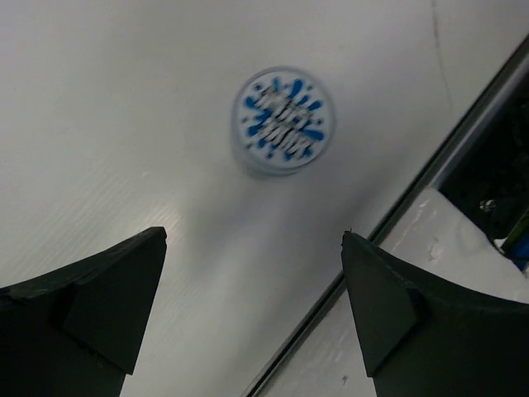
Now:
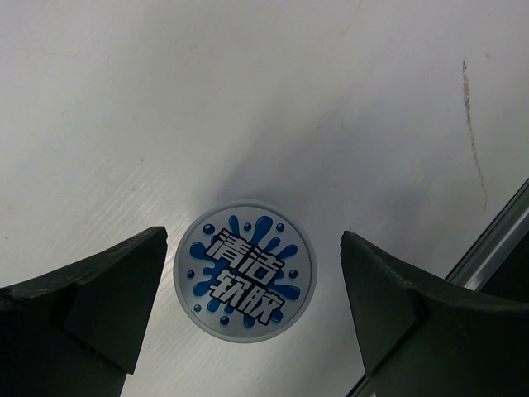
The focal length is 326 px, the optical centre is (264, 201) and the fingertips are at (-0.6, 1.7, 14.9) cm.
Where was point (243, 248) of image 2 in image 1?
[283, 102]
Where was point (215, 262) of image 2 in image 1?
[262, 111]
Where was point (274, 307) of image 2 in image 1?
[306, 146]
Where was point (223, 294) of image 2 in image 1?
[268, 135]
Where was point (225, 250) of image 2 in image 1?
[269, 102]
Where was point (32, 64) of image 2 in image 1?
out of view
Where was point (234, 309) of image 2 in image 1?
[276, 147]
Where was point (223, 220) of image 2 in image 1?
[268, 80]
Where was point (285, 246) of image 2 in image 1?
[314, 100]
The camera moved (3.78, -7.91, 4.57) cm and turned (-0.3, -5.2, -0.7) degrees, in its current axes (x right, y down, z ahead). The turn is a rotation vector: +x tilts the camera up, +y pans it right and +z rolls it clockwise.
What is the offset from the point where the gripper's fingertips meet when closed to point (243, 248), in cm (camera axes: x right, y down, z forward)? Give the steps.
Match in image 1: (283, 102)
Lens distortion: small
Without the rotation = (283, 102) rotated by (0.3, 5.2, 0.7) degrees = (314, 100)
Disparity in y = 100 - 248 = -148 px
Pixels from centre = 100 - 201 = -101 px
Depth = (focal length * move down - pixels from centre * move ahead) / disparity = (326 * (-7.91) - (-101) * 4.57) / (-148) = (-2578.66 - (-461.57)) / (-148) = -2117.09 / (-148) = 14.3 cm
Right of the camera = (x - centre x) * depth / focal length = (243 - 264) * 14.3 / 326 = -0.9 cm
Down from the camera = (y - centre y) * depth / focal length = (248 - 201) * 14.3 / 326 = 2.1 cm
Offset = (right, down, depth) - fingertips = (-0.9, 2.1, 14.3) - (-0.6, 1.7, 14.9) = (-0.3, 0.4, -0.6) cm
Between the fingers? yes
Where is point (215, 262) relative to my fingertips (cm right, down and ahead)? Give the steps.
Match in image 1: (262, 111)
Lens distortion: small
Without the rotation = (262, 111) rotated by (0.3, 5.2, 0.7) degrees = (293, 109)
Disparity in y = 109 - 262 = -153 px
Pixels from centre = 109 - 201 = -92 px
Depth = (focal length * move down - pixels from centre * move ahead) / disparity = (326 * (-7.91) - (-92) * 4.57) / (-153) = (-2578.66 - (-420.44)) / (-153) = -2158.22 / (-153) = 14.1 cm
Right of the camera = (x - centre x) * depth / focal length = (215 - 264) * 14.1 / 326 = -2.1 cm
Down from the camera = (y - centre y) * depth / focal length = (262 - 201) * 14.1 / 326 = 2.6 cm
Offset = (right, down, depth) - fingertips = (-2.1, 2.6, 14.1) - (-0.6, 1.7, 14.9) = (-1.5, 0.9, -0.8) cm
Between the fingers? yes
